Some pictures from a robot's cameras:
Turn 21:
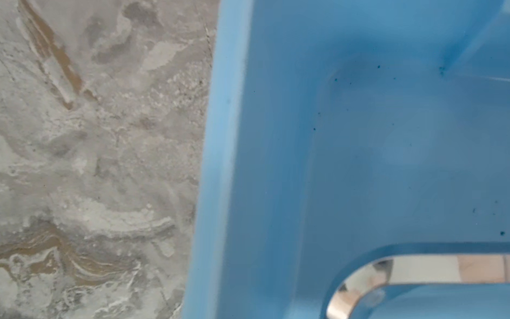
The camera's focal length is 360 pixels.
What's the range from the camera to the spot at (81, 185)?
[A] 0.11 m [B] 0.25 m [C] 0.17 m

C

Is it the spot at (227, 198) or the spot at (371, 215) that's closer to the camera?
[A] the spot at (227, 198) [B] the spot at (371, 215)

A

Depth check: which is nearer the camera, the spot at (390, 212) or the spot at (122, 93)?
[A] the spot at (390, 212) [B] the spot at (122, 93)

A

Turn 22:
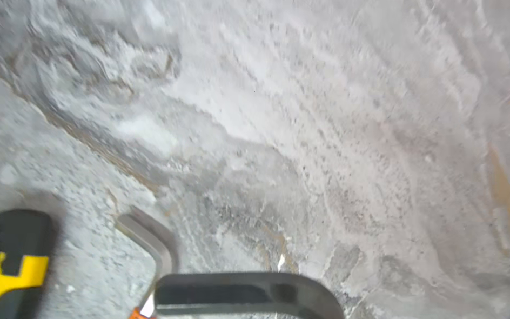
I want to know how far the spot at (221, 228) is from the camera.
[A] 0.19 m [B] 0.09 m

A

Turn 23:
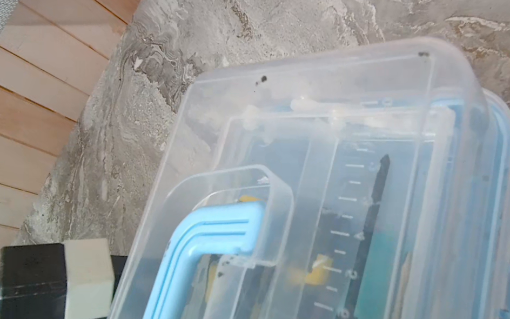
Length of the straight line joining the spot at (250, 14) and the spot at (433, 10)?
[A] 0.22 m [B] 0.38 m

A

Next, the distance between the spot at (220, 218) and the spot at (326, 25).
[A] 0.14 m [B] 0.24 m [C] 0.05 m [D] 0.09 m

B

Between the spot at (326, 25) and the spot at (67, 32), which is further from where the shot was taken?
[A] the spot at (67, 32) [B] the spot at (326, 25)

A

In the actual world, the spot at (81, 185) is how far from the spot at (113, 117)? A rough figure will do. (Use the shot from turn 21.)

0.03 m

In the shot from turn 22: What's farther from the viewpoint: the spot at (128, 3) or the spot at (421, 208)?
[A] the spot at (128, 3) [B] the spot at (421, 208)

A

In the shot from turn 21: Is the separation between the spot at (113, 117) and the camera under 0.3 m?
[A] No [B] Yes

B

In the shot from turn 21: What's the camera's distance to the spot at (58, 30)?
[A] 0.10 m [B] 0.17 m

B

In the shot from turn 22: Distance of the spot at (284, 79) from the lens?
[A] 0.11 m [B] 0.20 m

B

